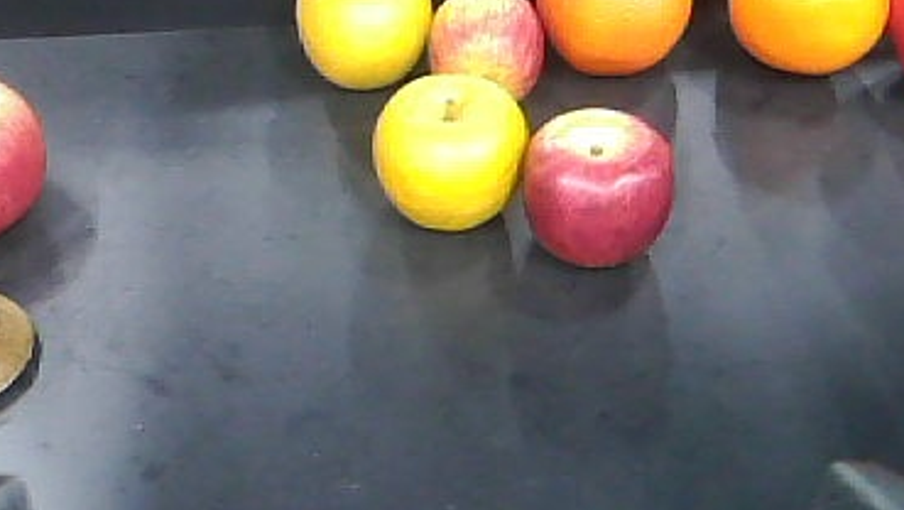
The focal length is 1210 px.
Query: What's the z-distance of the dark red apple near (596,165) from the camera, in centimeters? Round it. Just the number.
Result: 59
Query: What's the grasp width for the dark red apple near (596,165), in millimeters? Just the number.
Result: 73
